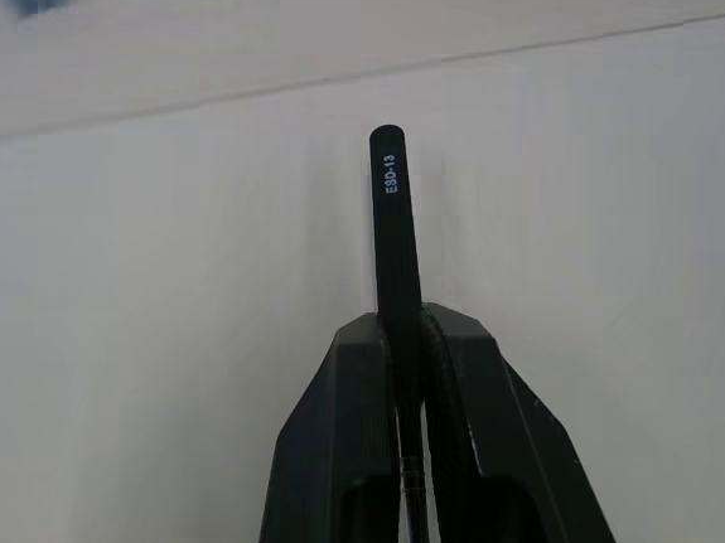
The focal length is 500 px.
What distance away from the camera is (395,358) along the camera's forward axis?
8.8 cm

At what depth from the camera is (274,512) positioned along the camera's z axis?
58 millimetres

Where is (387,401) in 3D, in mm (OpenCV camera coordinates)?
(3, 17, 67)

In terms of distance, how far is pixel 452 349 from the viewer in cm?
7.2

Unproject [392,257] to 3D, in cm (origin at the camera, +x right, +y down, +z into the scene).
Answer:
(0.6, -0.3, 9.9)

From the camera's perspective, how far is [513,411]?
0.065 m

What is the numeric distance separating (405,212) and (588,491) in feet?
0.206

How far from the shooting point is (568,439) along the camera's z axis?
0.209 feet

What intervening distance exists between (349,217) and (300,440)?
0.280ft

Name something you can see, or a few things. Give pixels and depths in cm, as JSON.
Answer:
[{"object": "slim black tweezer", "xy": [391, 226], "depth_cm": 10.3}]

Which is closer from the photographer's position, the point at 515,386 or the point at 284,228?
the point at 515,386

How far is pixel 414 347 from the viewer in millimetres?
88

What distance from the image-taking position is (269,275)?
133mm

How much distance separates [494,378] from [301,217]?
8.8 cm

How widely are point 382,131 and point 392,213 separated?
22 millimetres

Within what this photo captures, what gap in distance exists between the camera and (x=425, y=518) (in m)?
0.083
